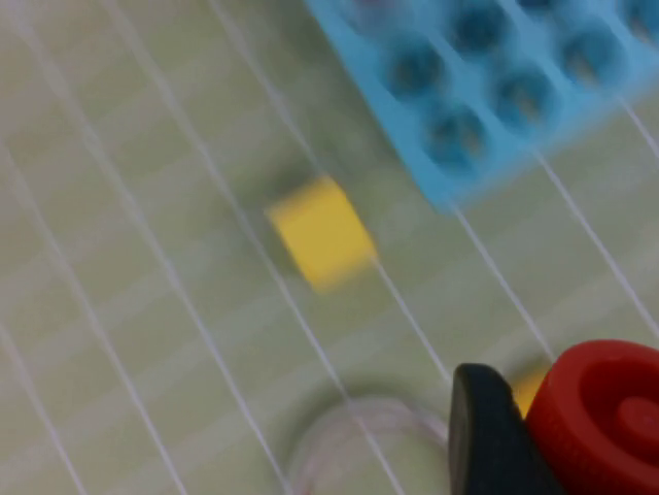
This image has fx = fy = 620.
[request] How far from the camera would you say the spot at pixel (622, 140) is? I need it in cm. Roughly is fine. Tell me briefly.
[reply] 32 centimeters.
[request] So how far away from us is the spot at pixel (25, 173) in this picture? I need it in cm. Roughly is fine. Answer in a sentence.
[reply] That's 36 centimeters.
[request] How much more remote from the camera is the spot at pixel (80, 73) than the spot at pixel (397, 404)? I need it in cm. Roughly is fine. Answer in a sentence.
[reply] My estimate is 6 centimeters.
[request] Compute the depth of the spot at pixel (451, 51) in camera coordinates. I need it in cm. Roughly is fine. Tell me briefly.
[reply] Somewhere near 28 centimeters.
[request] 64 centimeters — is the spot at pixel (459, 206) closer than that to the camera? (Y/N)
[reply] Y
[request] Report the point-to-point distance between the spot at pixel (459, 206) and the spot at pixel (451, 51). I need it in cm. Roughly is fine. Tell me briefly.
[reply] roughly 8 centimeters
